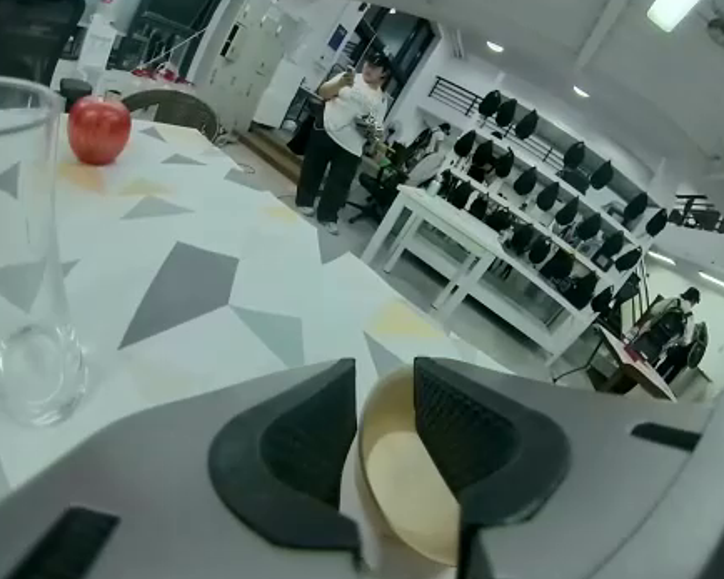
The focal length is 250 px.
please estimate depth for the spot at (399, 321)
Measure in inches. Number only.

11.2

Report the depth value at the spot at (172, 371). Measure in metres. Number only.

0.135

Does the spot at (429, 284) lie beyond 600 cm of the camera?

nope

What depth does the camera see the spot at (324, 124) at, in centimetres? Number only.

171.4

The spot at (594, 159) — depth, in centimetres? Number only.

143.1

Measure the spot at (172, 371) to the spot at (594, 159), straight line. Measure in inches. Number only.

106.2

